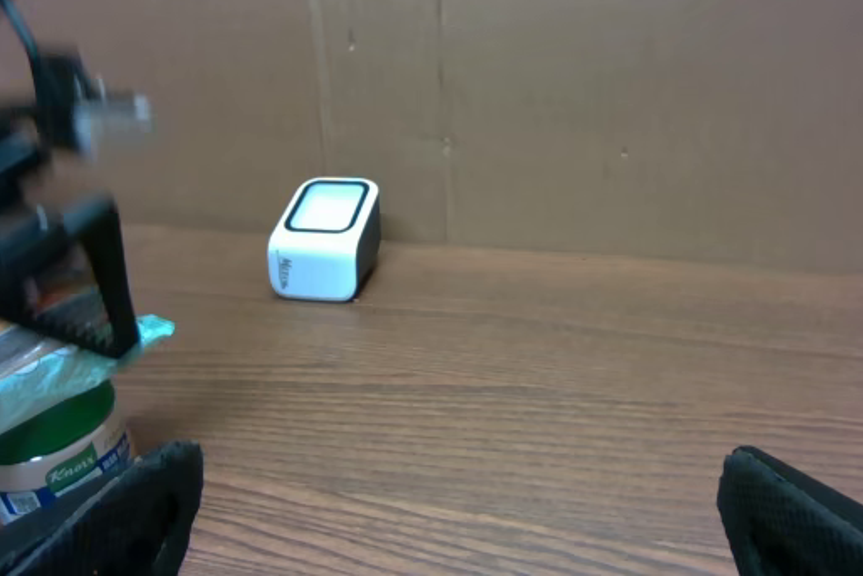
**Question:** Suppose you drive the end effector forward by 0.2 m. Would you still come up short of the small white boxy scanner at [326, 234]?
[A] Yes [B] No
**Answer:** [A] Yes

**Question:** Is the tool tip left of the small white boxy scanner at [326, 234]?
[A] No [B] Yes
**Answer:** [A] No

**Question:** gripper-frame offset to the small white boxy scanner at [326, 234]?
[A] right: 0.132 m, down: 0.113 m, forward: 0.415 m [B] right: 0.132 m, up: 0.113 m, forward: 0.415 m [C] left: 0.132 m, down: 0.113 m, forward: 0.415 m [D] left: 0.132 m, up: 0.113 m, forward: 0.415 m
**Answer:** [C] left: 0.132 m, down: 0.113 m, forward: 0.415 m

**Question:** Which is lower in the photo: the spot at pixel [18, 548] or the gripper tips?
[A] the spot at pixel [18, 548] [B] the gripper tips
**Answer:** [A] the spot at pixel [18, 548]

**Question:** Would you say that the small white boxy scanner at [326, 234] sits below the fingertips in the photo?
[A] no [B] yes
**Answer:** [A] no

